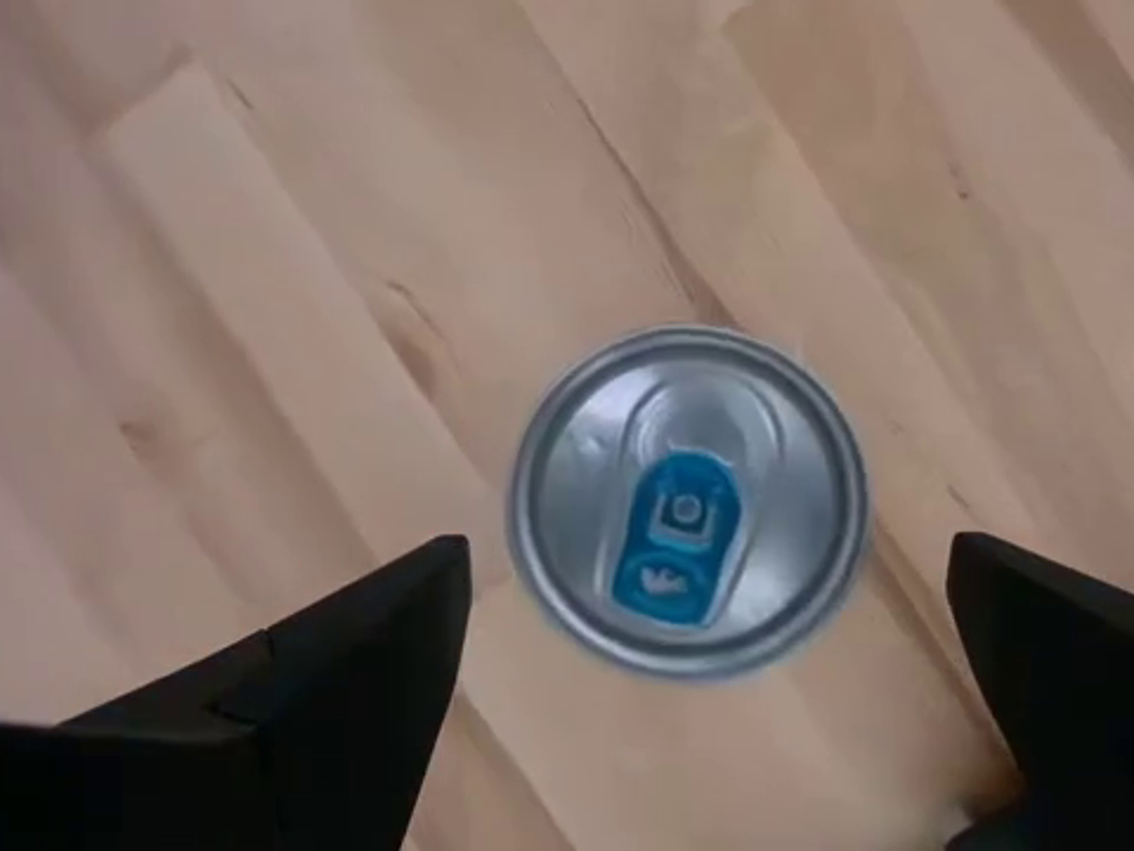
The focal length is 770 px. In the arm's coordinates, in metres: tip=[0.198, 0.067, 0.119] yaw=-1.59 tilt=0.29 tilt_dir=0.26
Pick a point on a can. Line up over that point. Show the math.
Can: pixel (686, 521)
Going straight down, the gripper lands at: (712, 452)
Gap right in the picture ≈ -0.009 m
Gap up in the picture ≈ -0.022 m
Picture right, in the arm's axes = (cos(yaw), sin(yaw)) = (cos(-1.59), sin(-1.59)) = (-0.019, -1.000)
Picture up, in the arm's axes = (-sin(yaw), cos(yaw)) = (1.000, -0.019)
Move = gap right × picture right + gap up × picture up = -0.009 × (-0.019, -1.000) + (-0.022) × (1.000, -0.019) = (-0.022, 0.009) m
Goal = tip + move = (0.198, 0.067) + (-0.022, 0.009) = (0.176, 0.076) m
Length of the move = √((-0.022)² + 0.009²) = 0.024 m
Lined up already (within 0.02 m)? 0.024 ≥ 0.02, so no
